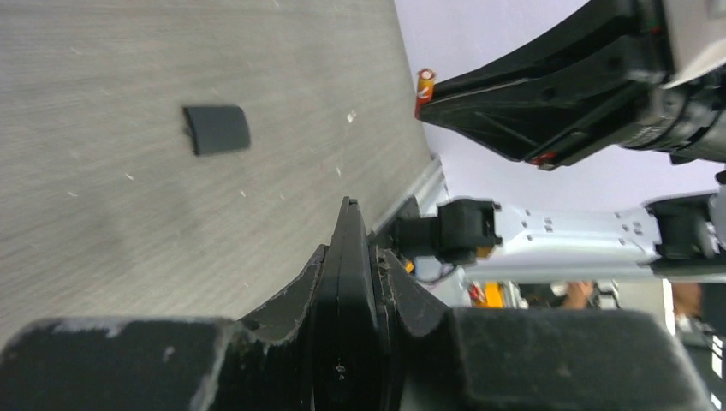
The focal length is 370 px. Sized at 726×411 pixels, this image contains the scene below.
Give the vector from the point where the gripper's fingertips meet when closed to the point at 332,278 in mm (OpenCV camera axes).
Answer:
(-4, -1, -59)

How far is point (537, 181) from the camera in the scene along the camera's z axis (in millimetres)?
751

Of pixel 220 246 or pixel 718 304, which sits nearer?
pixel 220 246

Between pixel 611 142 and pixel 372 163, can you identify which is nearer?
pixel 611 142

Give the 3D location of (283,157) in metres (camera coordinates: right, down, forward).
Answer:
(-0.079, -0.050, 0.371)

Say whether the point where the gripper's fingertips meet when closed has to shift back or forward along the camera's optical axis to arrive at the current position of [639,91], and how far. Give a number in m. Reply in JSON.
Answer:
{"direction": "forward", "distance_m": 0.031}

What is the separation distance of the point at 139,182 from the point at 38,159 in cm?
5.4

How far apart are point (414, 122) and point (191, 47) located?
48.6 cm

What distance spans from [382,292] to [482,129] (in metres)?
0.190

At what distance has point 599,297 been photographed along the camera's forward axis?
868mm

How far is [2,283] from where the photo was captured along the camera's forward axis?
0.180 meters

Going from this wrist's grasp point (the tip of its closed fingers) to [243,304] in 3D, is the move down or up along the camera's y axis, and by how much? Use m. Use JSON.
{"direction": "down", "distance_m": 0.063}

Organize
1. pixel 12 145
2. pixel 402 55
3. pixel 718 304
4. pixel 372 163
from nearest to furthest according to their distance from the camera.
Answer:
pixel 12 145 → pixel 372 163 → pixel 402 55 → pixel 718 304

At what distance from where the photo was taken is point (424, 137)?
2.460 feet

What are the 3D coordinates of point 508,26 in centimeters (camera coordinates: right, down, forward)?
(26.0, -32.1, 65.2)

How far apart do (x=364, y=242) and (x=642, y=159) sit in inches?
29.38

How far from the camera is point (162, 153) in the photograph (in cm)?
25.9

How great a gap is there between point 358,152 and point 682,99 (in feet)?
1.164

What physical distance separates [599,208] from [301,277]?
2.561ft

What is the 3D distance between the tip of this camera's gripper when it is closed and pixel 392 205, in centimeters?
43.9

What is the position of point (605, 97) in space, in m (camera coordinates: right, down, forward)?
(0.126, -0.057, 0.190)

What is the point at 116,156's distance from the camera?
0.232m

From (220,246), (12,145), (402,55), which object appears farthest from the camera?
(402,55)

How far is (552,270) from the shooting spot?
779mm

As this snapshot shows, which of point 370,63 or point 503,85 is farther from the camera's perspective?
point 370,63

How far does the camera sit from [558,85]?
200mm

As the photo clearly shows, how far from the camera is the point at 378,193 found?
548 millimetres
